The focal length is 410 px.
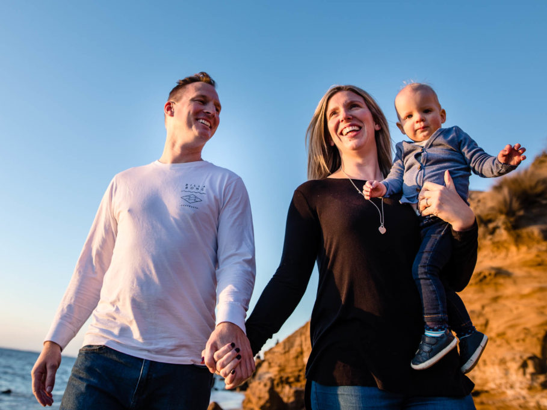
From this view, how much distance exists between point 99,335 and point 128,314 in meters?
0.18

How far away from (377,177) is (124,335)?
186cm

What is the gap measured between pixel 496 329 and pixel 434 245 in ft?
22.2

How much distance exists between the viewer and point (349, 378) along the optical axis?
6.21 ft

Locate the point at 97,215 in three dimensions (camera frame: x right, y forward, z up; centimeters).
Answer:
(-118, 277, -7)

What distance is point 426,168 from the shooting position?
2614mm

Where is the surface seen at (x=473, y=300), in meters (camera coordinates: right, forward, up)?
(4.17, 8.40, -1.98)

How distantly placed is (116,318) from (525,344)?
743 cm

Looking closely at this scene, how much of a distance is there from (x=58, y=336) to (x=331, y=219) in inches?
66.4

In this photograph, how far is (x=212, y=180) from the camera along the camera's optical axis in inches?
101

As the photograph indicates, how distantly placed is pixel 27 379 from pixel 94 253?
1803 inches

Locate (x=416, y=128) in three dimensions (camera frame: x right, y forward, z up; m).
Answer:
(1.00, 2.84, 0.54)

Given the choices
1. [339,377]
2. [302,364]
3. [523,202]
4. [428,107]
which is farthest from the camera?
[302,364]

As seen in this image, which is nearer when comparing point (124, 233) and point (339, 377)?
point (339, 377)

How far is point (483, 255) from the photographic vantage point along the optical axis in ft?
30.5

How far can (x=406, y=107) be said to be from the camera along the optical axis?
2.86 m

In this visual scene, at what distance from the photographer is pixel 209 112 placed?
292cm

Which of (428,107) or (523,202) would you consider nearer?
(428,107)

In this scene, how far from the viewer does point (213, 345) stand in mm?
1841

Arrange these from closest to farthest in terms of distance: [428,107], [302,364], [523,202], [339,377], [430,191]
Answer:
[339,377], [430,191], [428,107], [523,202], [302,364]

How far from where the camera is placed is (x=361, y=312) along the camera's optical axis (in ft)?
6.62

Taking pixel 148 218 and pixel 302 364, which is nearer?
pixel 148 218

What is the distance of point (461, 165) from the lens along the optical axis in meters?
2.59
